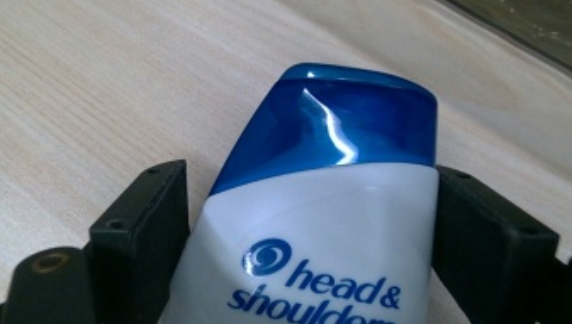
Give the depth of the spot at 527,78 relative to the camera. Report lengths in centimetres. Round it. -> It's roughly 13 cm from the lens.
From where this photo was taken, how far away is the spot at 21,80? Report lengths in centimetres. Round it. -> 12 cm.
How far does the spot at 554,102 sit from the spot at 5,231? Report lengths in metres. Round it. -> Looks like 0.18 m.
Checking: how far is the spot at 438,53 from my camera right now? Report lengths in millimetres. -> 126 mm from the camera.
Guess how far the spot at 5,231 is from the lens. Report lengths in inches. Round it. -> Around 4 in.
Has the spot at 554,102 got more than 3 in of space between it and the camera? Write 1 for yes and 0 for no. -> 1
